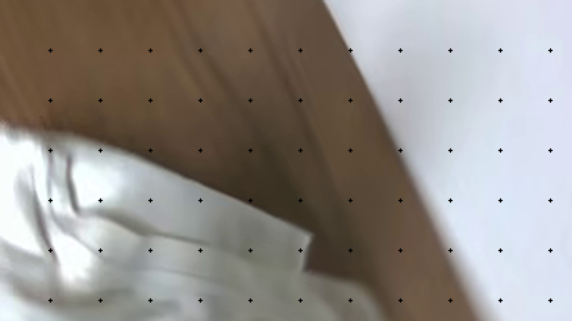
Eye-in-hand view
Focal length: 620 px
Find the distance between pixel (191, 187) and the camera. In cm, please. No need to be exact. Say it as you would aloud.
Thirty-two centimetres

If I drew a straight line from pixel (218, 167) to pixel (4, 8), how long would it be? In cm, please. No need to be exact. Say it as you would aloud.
Nineteen centimetres

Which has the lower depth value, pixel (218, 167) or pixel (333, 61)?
Pixel (218, 167)

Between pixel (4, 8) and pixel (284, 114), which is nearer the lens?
Pixel (4, 8)

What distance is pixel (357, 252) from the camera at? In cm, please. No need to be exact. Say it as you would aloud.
Forty-eight centimetres

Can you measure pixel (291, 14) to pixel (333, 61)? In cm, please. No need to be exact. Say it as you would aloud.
Five centimetres

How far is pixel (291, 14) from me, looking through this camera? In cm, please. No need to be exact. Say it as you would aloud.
Fifty-three centimetres

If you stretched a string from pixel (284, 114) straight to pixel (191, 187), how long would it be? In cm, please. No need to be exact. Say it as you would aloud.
Nineteen centimetres

